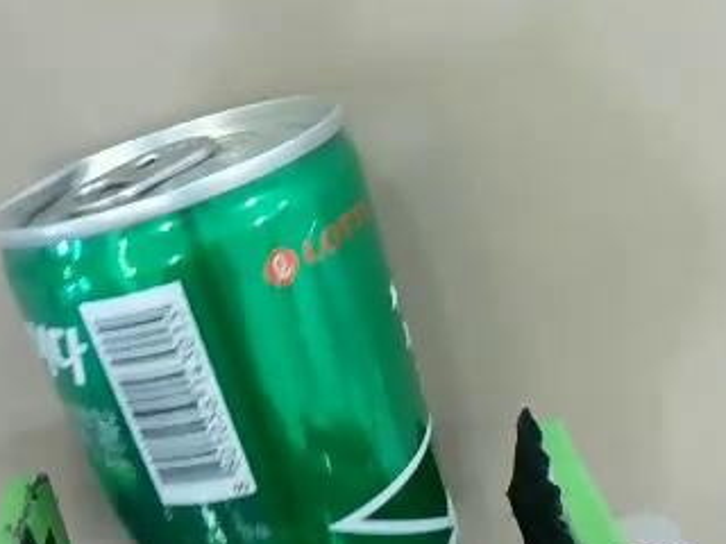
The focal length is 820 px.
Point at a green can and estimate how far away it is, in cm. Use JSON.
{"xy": [246, 454], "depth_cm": 10.5}
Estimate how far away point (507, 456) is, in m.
0.16
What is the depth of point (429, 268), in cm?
14.8
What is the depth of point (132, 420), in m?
0.11
